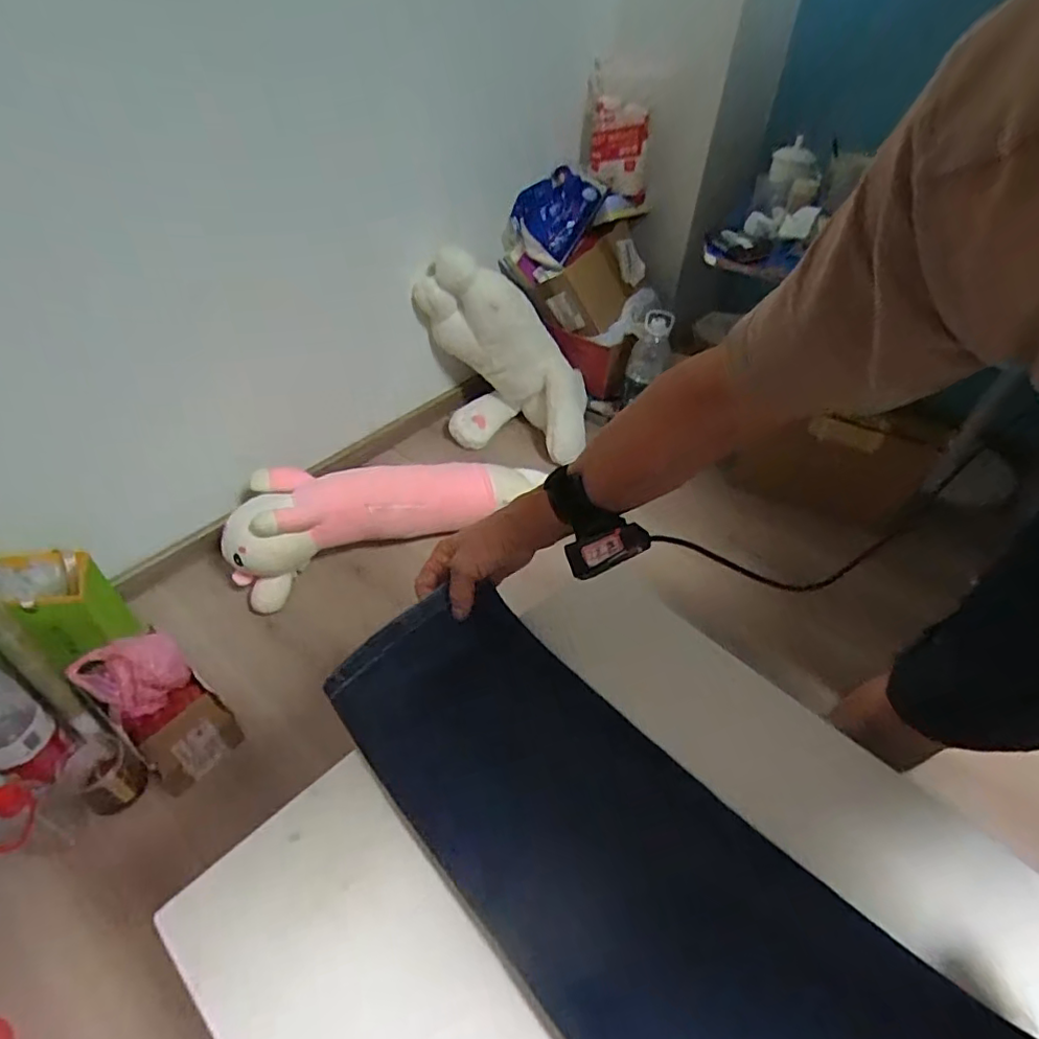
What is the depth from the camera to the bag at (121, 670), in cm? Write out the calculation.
Edges: (90, 695), (177, 645)
Actual span parallel to the image plane ≈ 15.3 cm
Span in pixels = √((177 - 90)² + (695 - 645)²) = 100 px
Focal length ≈ 600 px
Depth = focal length × actual span / span in pixels = 600 × 15.3 / 100 = 91.8 cm
